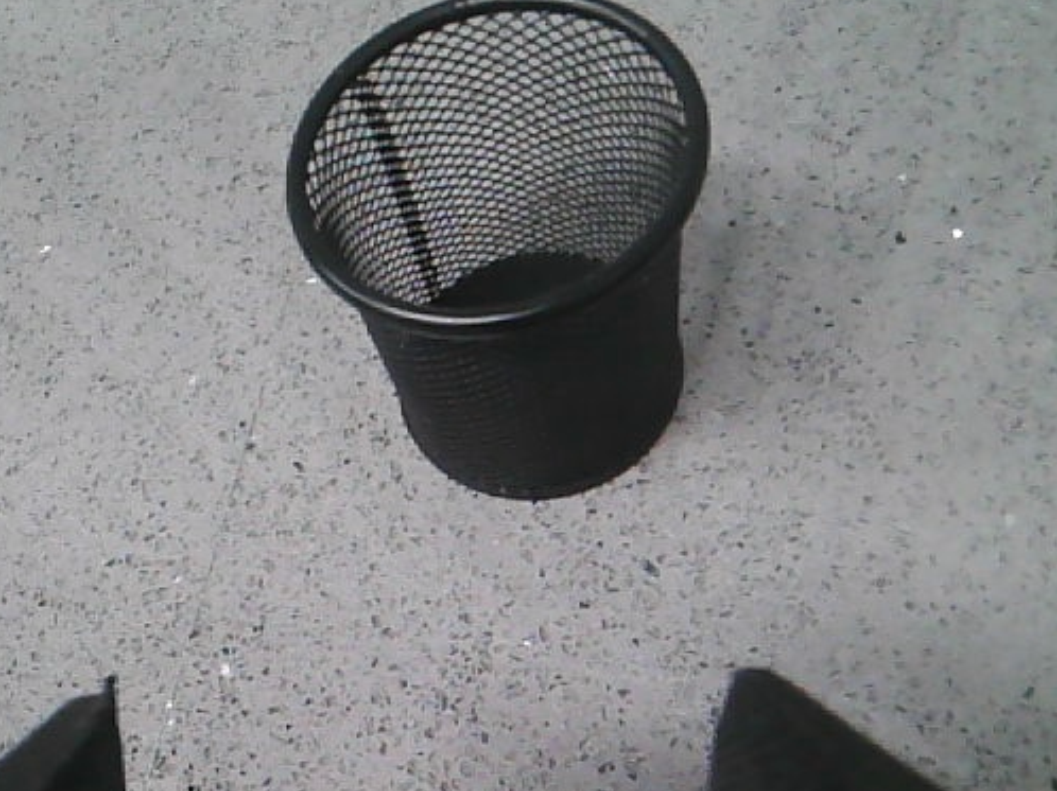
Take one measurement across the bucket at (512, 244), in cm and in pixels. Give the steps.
Real size ≈ 8.5 cm
Opposite edges: (288, 216), (681, 260)
Size in pixels = sqrt((681 - 288)^2 + (260 - 216)^2) = 395 px
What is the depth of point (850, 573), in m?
0.26
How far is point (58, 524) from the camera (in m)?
0.32
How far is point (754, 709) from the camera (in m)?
0.10
